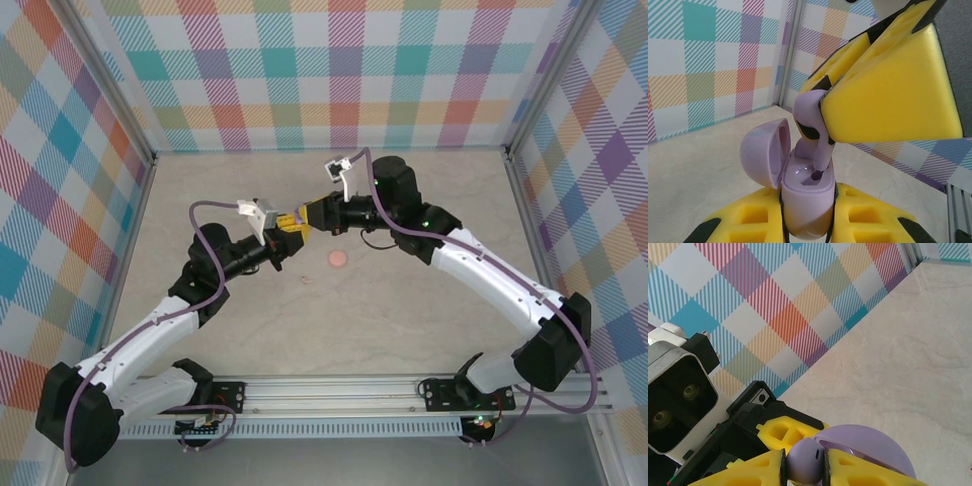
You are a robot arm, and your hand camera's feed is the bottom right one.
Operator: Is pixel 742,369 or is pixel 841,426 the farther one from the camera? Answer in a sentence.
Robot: From the camera's viewpoint, the farther of pixel 742,369 and pixel 841,426 is pixel 742,369.
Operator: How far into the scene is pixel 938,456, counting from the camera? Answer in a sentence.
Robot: Seen from the camera, pixel 938,456 lies at a depth of 36.9 cm.
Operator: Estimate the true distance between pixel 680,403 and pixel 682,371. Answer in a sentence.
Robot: Measured in 3D, the distance from pixel 680,403 to pixel 682,371 is 1.7 cm.
